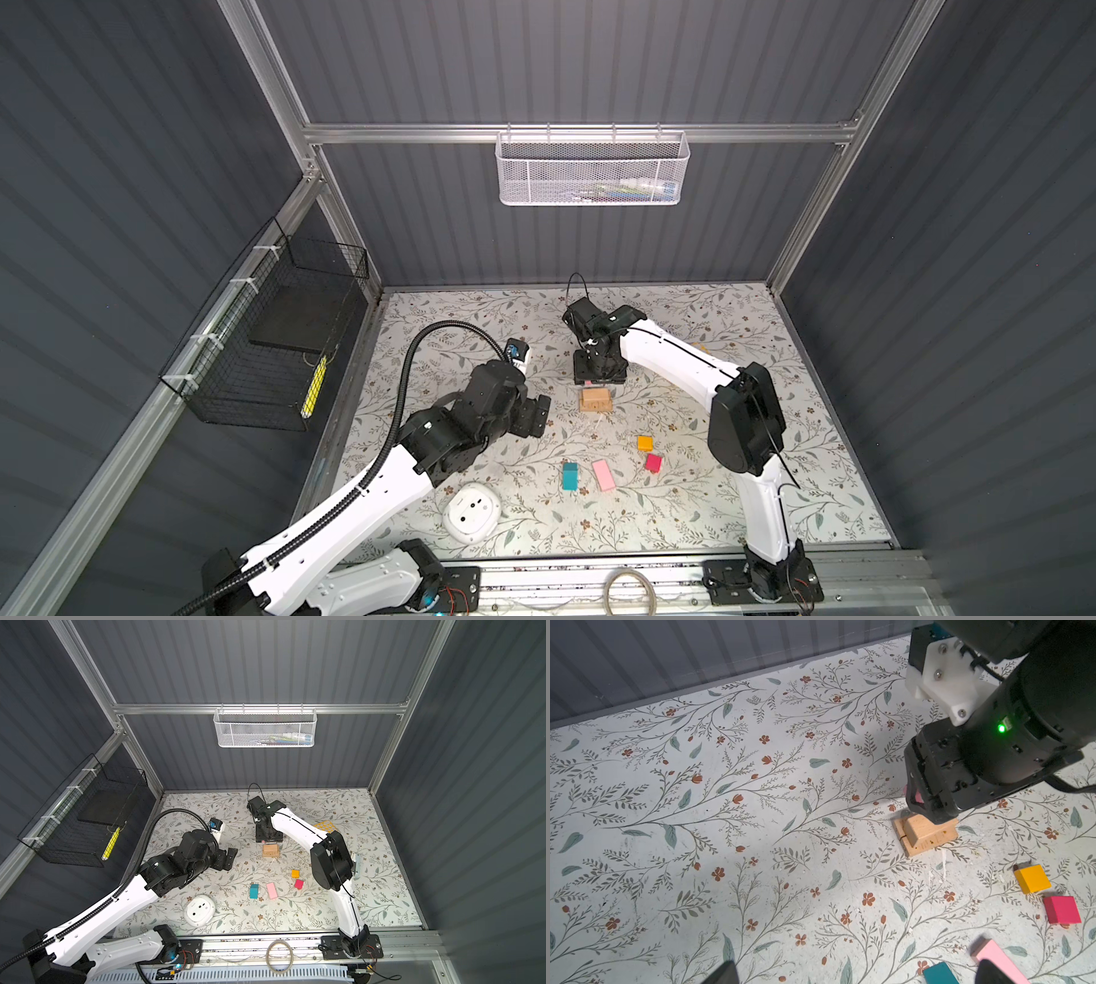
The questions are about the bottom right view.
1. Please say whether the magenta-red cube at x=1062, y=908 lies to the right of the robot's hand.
yes
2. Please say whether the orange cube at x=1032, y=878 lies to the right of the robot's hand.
yes
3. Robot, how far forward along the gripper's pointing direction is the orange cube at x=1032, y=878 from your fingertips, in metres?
Roughly 0.201 m.
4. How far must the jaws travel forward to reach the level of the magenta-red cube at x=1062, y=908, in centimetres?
Still 17.3 cm.
